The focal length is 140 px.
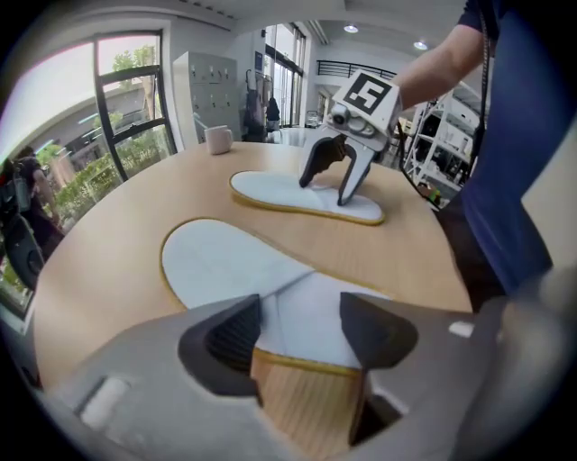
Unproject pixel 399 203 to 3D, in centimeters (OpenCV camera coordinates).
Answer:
(21.8, -4.9, 23.7)

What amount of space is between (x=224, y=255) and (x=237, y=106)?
105.84 inches

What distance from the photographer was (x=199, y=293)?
94 mm

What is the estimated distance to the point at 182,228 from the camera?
0.126 m

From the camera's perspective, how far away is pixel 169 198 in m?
0.218

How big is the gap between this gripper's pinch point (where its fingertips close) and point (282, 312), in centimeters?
2.7

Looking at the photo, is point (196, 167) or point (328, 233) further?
point (196, 167)

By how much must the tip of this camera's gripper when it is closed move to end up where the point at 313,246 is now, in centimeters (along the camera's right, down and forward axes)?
(1.4, -3.2, 4.3)

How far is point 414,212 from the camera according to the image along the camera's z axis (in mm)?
222

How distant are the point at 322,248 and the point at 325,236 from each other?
0.066ft

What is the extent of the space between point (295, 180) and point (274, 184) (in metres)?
0.039

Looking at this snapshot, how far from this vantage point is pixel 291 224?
0.176 metres

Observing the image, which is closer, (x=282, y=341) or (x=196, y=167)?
(x=282, y=341)

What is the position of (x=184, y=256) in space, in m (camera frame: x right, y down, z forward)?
(-0.106, 0.028, 0.109)

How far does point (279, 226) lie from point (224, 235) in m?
0.069

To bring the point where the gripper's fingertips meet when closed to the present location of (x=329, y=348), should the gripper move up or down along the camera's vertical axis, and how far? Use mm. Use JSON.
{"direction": "down", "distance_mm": 32}

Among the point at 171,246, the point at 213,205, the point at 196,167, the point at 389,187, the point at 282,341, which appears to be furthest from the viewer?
the point at 196,167

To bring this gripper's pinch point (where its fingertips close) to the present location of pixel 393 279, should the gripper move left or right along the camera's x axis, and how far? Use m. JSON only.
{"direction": "right", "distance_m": 0.100}

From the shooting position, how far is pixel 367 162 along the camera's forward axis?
16.5 centimetres

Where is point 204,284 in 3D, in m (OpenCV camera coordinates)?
(-0.076, 0.049, 0.098)

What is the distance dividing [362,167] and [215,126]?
229.0cm

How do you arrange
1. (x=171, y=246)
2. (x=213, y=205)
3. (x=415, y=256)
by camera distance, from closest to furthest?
1. (x=171, y=246)
2. (x=415, y=256)
3. (x=213, y=205)

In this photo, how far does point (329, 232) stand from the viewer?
0.169 metres

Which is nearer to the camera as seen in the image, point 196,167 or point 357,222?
point 357,222

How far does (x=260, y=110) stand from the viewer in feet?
7.312

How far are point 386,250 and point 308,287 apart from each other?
11.7cm

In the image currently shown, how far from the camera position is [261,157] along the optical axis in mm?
383
